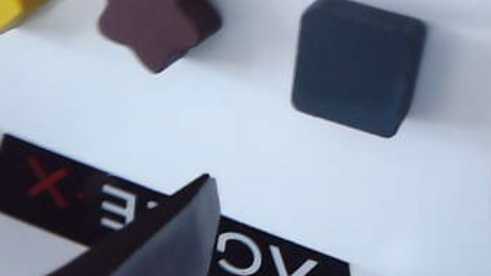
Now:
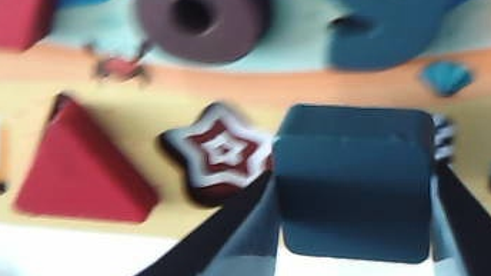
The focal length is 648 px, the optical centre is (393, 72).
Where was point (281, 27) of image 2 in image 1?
out of view
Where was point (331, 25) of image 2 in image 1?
out of view
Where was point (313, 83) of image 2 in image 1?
out of view
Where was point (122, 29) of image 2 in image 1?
out of view
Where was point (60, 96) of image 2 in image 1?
out of view
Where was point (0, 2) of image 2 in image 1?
out of view
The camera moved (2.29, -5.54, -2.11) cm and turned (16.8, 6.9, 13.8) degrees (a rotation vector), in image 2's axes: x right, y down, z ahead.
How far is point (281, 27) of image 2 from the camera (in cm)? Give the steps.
Match in image 1: out of view, so can't triangulate
Depth by eye ≈ 14.2 cm
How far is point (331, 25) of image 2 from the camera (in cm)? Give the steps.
Match in image 1: out of view, so can't triangulate
Depth by eye ≈ 14.0 cm
